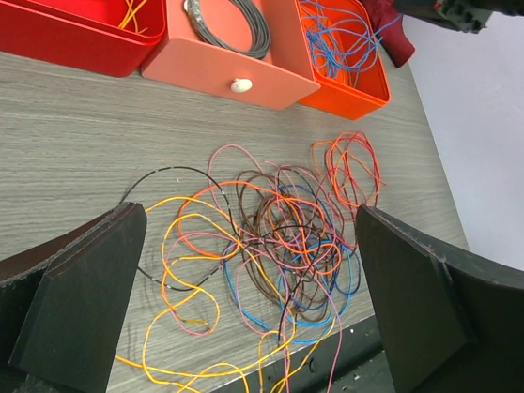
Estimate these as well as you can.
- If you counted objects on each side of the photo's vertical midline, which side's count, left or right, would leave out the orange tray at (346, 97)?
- left
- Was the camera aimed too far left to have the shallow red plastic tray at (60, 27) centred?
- no
